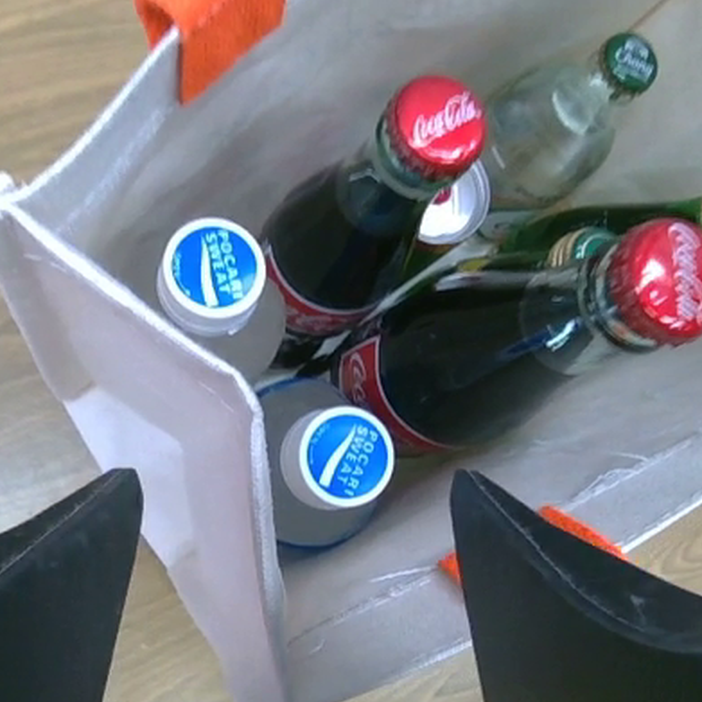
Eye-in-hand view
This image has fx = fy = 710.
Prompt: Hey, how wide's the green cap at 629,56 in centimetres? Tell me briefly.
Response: The green cap at 629,56: about 2.6 centimeters.

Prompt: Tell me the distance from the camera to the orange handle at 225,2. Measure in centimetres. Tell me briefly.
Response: 16.0 centimeters, roughly.

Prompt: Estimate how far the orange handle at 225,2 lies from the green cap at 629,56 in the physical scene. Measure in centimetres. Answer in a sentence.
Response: That's roughly 21.8 centimeters.

